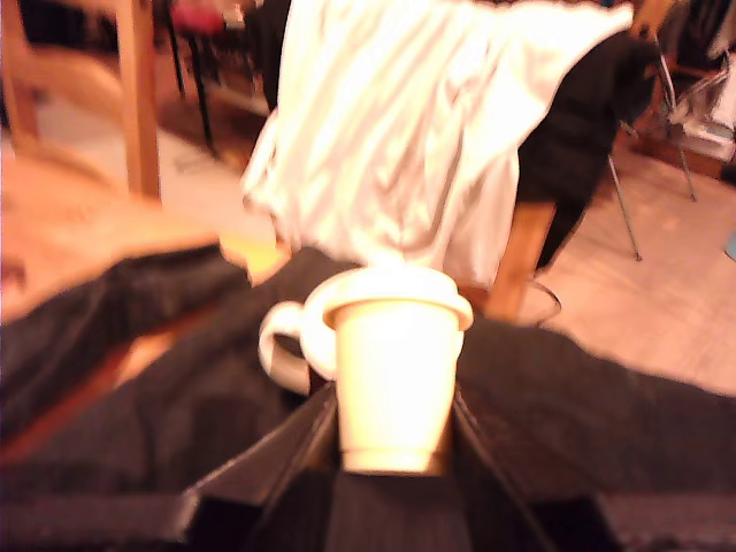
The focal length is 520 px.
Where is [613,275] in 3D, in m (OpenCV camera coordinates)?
(0.799, -0.017, 1.723)

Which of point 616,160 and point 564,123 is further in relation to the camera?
point 616,160

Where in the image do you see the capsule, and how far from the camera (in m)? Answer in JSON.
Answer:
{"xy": [397, 361], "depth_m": 0.110}

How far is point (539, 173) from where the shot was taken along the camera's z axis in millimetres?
445

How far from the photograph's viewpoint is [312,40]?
535mm

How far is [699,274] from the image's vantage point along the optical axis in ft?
5.778

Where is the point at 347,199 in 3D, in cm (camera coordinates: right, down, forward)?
(-2.7, -9.1, 58.1)

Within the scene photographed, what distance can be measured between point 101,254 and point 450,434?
0.401m

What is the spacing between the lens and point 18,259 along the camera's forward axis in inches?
16.63

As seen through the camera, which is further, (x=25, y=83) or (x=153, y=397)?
(x=25, y=83)

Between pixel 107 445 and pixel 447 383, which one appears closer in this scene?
pixel 447 383

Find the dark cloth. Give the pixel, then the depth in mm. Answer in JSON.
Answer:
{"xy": [171, 391], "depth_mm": 315}

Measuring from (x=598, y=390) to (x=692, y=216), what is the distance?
83.24 inches

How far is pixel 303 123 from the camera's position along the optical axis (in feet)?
1.835

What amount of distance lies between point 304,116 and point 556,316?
120.1 centimetres

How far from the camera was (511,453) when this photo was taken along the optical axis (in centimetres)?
8.9

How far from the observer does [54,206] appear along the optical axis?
1.588 feet

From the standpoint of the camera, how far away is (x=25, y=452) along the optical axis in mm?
280

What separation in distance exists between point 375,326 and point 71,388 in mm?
274
